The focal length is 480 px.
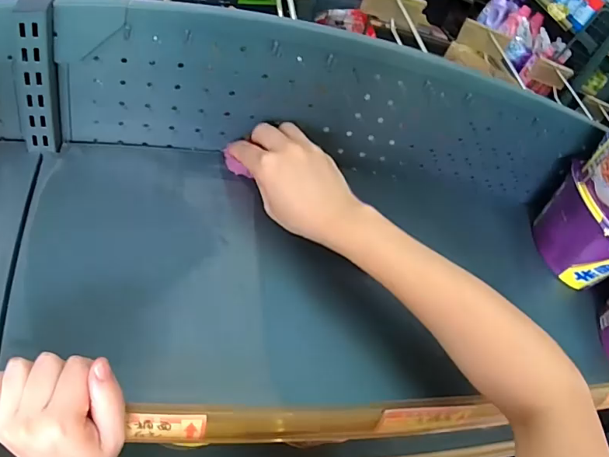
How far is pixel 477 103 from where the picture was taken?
18.21 inches

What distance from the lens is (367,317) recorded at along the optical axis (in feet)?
1.323

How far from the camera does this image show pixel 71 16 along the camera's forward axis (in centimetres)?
32.5

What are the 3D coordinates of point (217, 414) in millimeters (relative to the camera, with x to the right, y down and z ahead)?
(-60, 128, 308)

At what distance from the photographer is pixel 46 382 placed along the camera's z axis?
0.246m

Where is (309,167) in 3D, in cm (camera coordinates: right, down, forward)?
(0.5, -5.1, 40.0)

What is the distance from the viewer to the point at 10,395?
9.28 inches

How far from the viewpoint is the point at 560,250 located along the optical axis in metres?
0.519

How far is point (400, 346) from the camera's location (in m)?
0.399

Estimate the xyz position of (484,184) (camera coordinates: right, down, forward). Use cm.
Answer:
(22.2, -5.9, 56.2)

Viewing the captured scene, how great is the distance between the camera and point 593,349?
48.6 centimetres

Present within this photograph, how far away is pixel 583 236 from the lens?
1.596 feet
